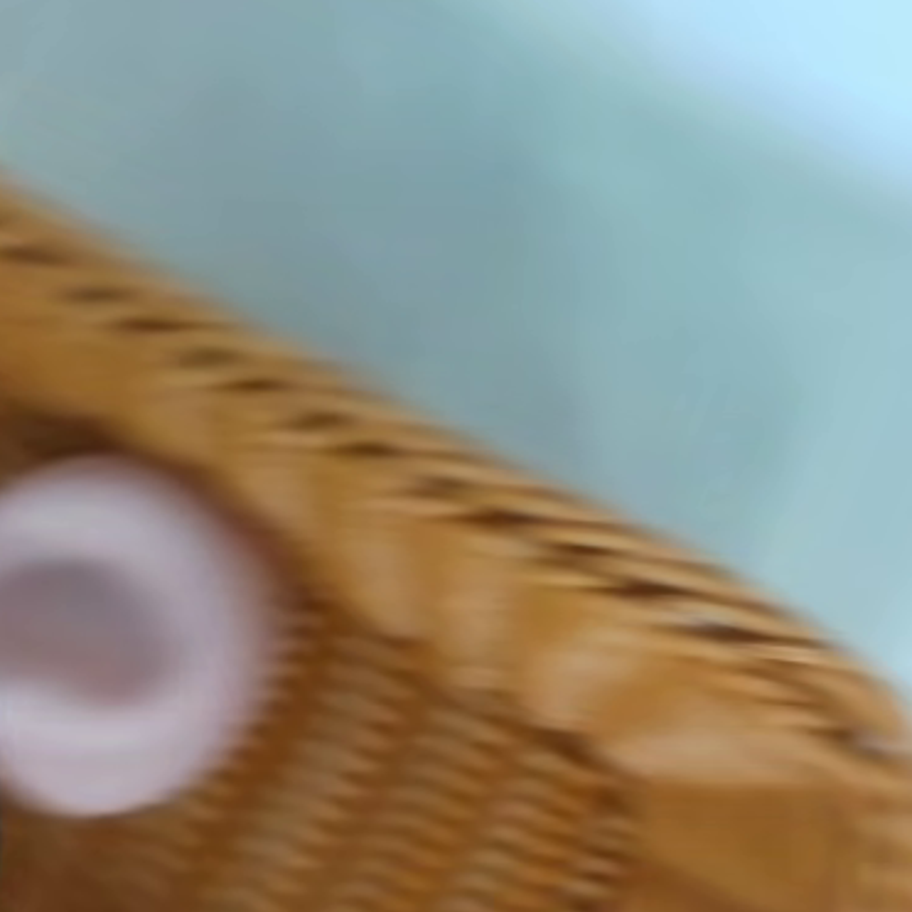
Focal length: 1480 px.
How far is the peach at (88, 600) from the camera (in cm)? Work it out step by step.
Physical span ≈ 6.9 cm
Opposite edges: (20, 478), (191, 782)
Apparent span = sqrt((191 - 20)^2 + (782 - 478)^2) = 349 px
Distance = focal length * physical span / apparent span = 1480 * 6.9 / 349 = 29.3 cm
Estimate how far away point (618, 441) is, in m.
0.333
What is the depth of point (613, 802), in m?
0.310
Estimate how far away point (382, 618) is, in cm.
31.5
